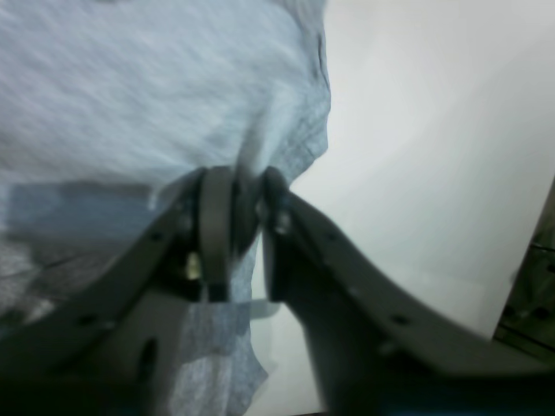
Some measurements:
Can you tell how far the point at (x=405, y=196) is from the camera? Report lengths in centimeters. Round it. 24 cm
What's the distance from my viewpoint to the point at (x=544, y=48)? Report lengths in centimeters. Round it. 27 cm
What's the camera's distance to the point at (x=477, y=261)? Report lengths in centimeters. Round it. 29 cm
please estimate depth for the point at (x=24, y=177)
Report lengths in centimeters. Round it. 12 cm
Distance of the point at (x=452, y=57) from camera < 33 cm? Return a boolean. True
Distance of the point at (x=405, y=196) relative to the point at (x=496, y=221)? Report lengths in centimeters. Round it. 11 cm
